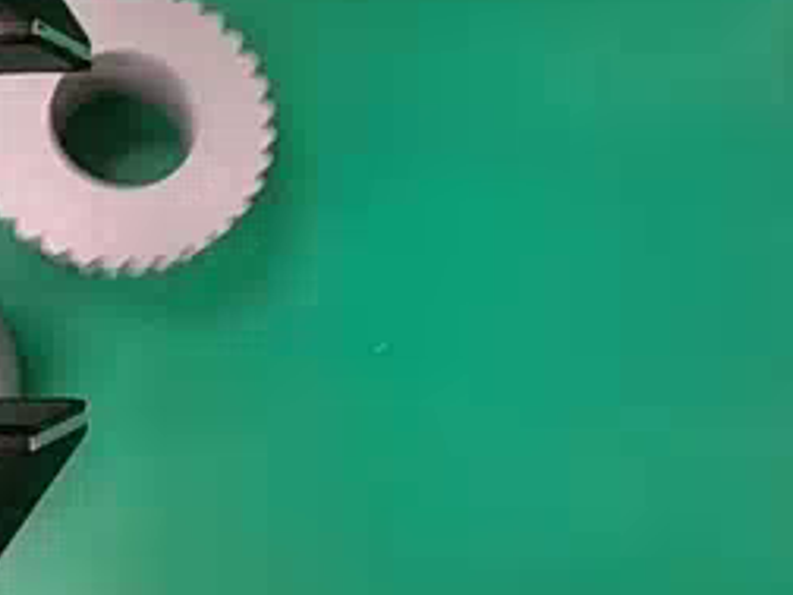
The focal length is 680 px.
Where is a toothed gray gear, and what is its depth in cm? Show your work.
Location: (108, 228)
Endpoints: (13, 228), (234, 31)
Span in the image = sqrt((234 - 13)^2 + (228 - 31)^2) = 296 px
Actual span: about 10.5 cm
Depth = focal length * actual span / span in the image = 680 * 10.5 / 296 = 24.1 cm
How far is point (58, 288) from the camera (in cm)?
27.2
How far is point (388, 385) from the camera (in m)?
0.315
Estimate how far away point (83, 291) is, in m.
0.275
